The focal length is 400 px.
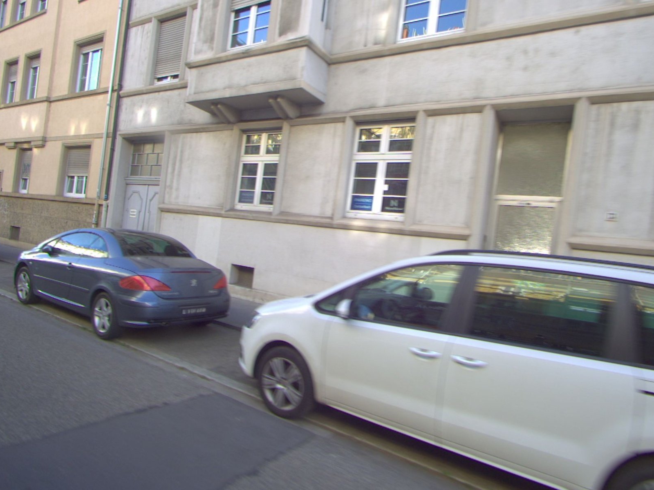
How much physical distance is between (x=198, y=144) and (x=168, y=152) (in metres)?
1.16

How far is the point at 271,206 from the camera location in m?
9.48

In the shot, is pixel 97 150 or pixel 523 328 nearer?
pixel 523 328

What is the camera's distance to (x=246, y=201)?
32.7ft

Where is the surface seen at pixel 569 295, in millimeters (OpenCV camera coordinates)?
(1621, 326, 2607)

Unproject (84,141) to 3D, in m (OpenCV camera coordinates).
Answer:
(-8.04, -3.31, 13.94)

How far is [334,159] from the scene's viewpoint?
331 inches

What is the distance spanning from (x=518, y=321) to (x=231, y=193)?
8307 mm

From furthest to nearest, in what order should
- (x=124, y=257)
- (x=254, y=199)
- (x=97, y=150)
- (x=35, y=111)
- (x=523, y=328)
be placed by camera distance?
(x=35, y=111)
(x=97, y=150)
(x=254, y=199)
(x=124, y=257)
(x=523, y=328)

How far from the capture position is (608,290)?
8.24ft

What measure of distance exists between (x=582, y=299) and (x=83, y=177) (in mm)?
15467

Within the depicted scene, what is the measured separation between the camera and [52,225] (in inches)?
582

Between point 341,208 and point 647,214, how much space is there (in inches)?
197

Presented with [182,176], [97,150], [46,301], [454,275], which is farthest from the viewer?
[97,150]

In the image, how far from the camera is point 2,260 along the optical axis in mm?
11913

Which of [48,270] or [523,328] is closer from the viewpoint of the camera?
[523,328]

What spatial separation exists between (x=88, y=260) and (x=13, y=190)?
14.3m

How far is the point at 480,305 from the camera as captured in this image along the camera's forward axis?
292 centimetres

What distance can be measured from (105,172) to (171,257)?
8581 mm

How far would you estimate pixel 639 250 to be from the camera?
211 inches

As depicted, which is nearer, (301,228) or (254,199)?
(301,228)

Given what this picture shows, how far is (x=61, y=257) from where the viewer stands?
6409 mm

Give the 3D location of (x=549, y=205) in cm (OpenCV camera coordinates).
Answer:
(372, -63, 658)
